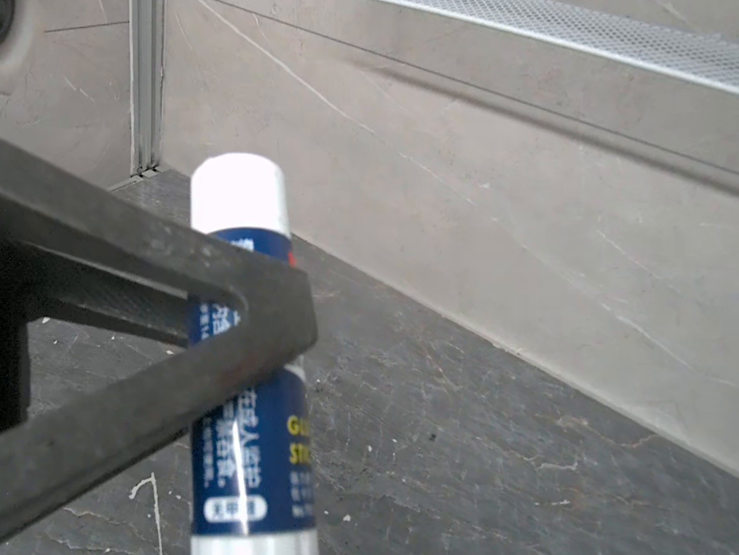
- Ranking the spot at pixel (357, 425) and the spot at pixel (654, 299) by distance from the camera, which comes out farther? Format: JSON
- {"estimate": "spot at pixel (654, 299)"}
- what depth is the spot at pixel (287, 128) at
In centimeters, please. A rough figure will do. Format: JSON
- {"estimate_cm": 65}
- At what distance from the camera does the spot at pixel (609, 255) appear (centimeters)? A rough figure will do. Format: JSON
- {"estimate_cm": 56}
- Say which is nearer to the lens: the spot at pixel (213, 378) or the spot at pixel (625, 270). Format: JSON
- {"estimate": "spot at pixel (213, 378)"}
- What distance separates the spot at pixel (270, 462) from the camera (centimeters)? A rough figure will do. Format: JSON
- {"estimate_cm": 9}
